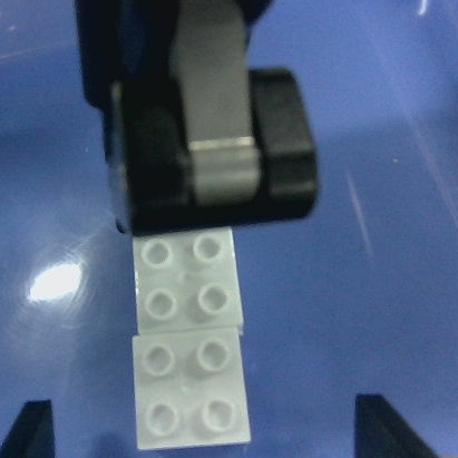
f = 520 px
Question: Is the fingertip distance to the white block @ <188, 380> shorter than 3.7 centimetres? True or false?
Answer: True.

